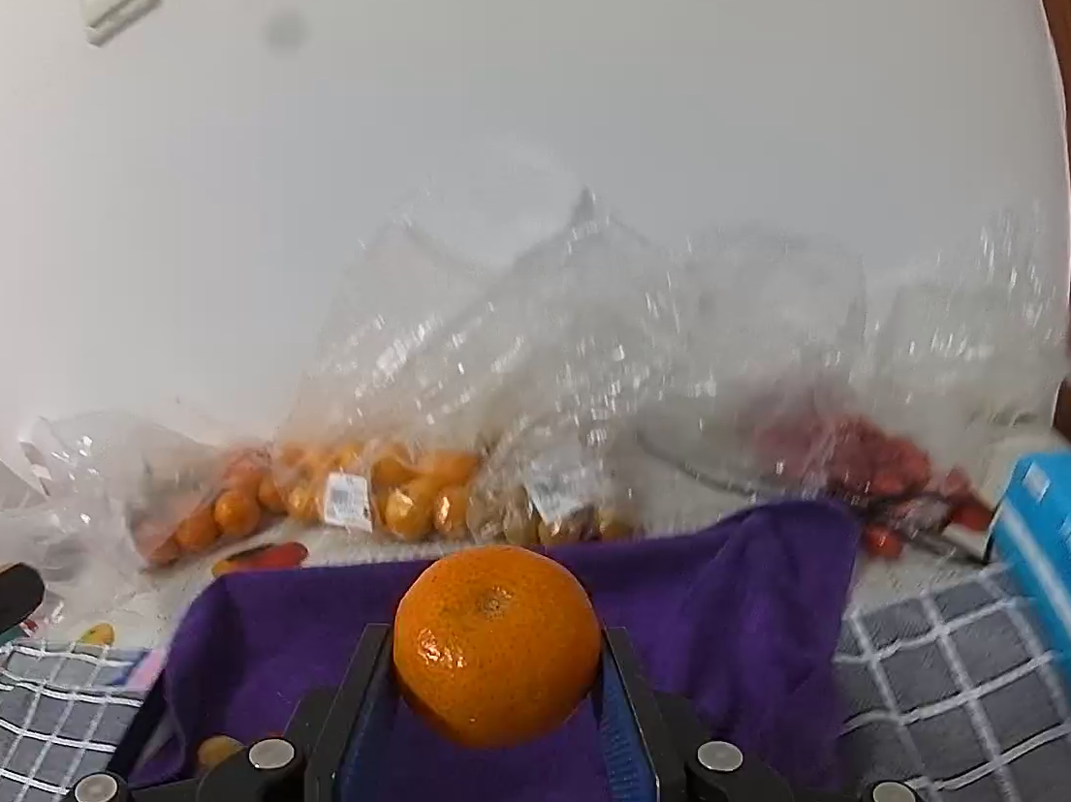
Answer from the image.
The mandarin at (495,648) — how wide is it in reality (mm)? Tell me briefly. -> Width-wise, the mandarin at (495,648) comes in at 39mm.
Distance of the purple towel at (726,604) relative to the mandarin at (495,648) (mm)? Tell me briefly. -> As the crow flies, the mandarin at (495,648) to the purple towel at (726,604) is 198mm.
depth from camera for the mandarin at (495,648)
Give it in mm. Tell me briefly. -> The distance between the lens and the mandarin at (495,648) is 102mm.
